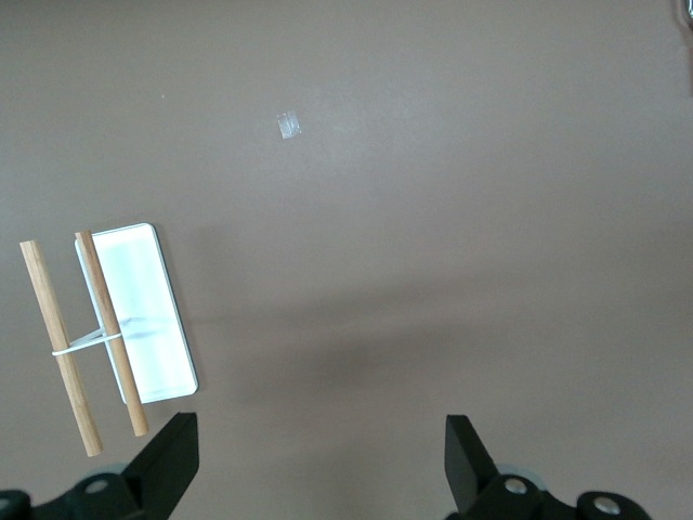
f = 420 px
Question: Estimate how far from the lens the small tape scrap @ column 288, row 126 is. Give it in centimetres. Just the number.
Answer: 52.7

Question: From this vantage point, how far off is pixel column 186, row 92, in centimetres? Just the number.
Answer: 52.3

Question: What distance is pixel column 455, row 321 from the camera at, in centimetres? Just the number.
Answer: 56.1

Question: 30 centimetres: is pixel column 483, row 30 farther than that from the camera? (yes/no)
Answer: Yes

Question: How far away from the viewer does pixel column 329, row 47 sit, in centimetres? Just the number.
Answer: 51.2

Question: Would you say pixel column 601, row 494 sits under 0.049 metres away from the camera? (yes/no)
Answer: No

